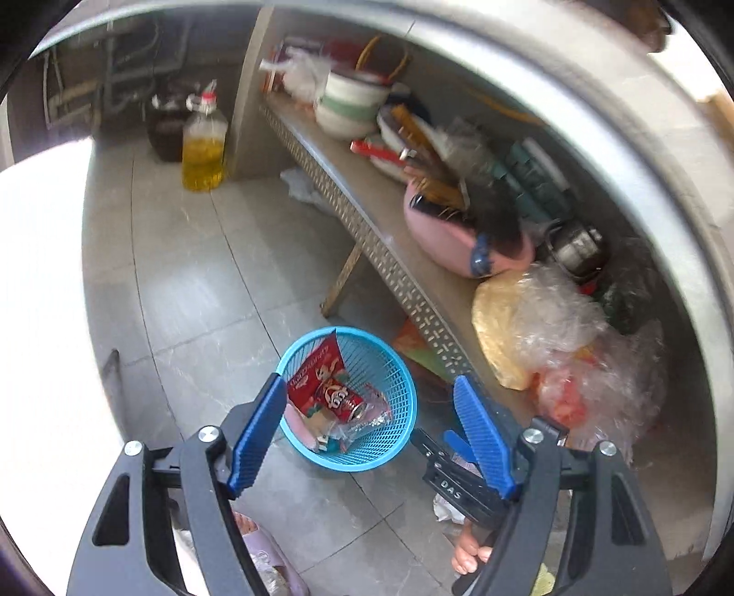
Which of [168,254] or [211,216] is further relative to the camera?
[211,216]

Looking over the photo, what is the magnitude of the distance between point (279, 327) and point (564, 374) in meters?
0.613

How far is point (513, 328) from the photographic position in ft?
1.218

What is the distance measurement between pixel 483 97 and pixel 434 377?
29.65 inches

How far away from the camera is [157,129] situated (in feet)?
2.100

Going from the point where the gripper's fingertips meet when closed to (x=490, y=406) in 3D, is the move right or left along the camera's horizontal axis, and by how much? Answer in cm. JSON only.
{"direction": "right", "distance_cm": 4.3}

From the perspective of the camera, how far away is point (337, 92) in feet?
1.549

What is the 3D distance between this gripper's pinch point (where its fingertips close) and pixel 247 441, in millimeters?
67

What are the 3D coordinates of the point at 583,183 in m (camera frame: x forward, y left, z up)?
(0.437, -0.476, 0.276)

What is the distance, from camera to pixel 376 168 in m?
0.545

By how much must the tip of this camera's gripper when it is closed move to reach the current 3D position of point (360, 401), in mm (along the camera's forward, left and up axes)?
(412, 13, -149)

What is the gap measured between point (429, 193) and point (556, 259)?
41.8 cm

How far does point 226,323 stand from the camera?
62.6 cm

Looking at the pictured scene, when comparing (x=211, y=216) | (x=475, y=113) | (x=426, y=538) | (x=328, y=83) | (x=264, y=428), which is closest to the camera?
(x=264, y=428)

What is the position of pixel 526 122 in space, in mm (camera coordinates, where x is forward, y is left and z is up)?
(482, -380, 445)

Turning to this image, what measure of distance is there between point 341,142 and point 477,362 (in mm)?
532

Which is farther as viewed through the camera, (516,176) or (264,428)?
(516,176)

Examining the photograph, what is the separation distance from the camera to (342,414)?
1.758ft

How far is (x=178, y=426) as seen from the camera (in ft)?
1.531

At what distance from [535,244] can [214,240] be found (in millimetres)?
831

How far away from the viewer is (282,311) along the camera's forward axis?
703 millimetres

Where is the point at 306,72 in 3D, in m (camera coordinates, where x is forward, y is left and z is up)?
(0.526, 0.157, 0.612)

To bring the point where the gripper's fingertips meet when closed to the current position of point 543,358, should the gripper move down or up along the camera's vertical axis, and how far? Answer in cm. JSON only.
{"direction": "down", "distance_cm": 3.3}

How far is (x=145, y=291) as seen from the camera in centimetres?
56.5

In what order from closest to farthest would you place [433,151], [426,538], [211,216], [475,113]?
[433,151]
[426,538]
[475,113]
[211,216]

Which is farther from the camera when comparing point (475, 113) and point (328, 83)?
point (475, 113)

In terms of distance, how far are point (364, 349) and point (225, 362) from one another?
328mm
